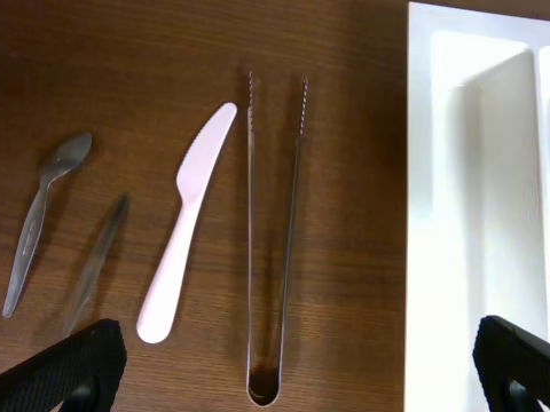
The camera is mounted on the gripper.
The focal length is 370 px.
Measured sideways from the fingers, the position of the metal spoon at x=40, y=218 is 174mm to the left.
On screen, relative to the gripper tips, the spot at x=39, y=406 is lower.
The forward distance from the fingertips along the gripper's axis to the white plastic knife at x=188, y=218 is 154mm.
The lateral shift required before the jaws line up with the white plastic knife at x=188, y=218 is 77mm to the left.
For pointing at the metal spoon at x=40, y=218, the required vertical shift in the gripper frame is down.
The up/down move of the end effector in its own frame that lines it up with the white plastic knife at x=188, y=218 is 46mm down.
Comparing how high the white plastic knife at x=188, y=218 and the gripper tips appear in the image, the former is higher.
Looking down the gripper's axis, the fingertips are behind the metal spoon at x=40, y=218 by 147mm.
